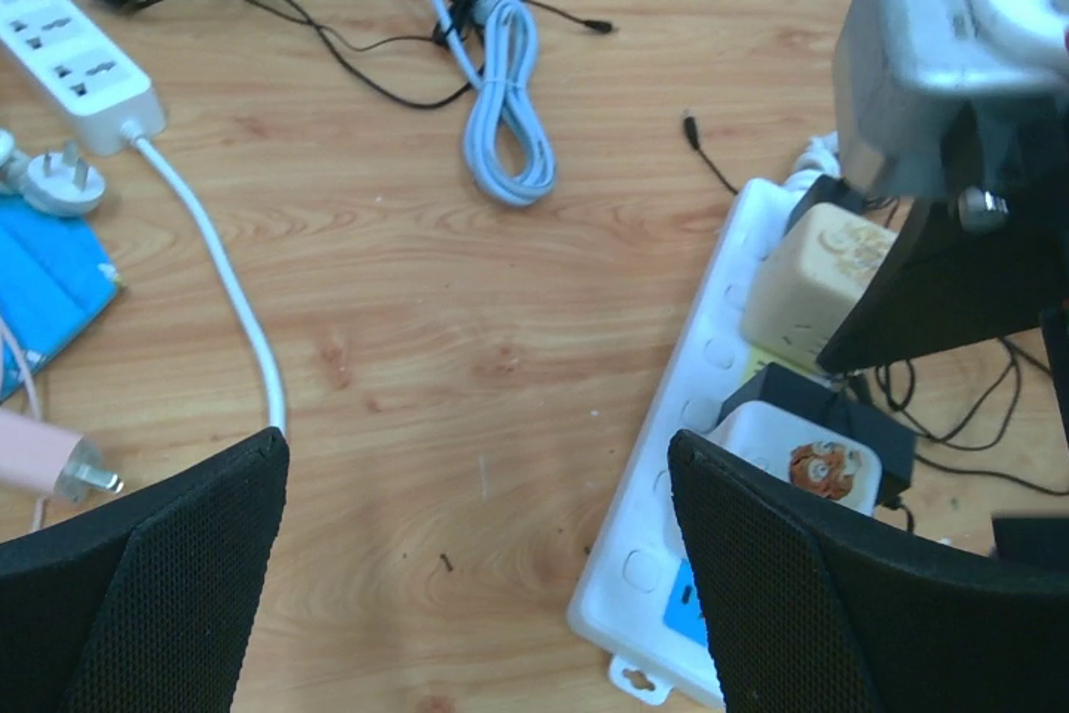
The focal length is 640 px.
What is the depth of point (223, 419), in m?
0.312
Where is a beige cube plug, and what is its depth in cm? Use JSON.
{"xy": [818, 271], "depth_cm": 29.2}
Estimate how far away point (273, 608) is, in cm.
27.5
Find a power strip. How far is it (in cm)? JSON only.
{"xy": [66, 52], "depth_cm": 37.6}
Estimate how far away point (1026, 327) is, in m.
0.202
